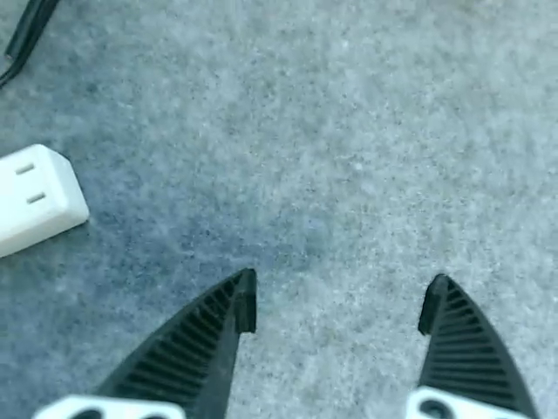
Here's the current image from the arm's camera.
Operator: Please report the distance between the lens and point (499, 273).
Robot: Its depth is about 18 cm.
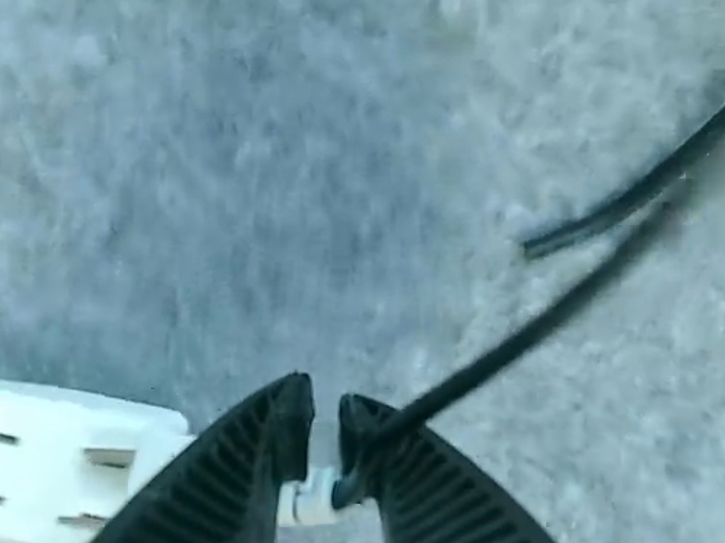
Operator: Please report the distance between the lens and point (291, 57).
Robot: Its depth is about 16 cm.
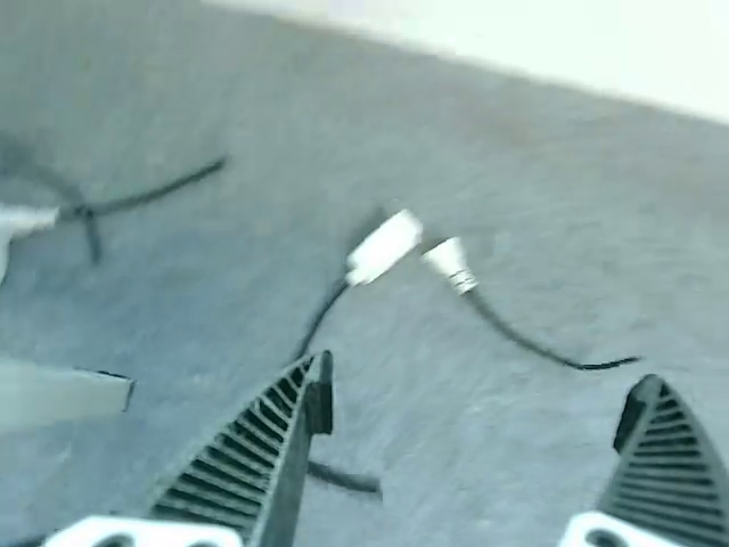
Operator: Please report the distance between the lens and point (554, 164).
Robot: Its depth is about 44 cm.
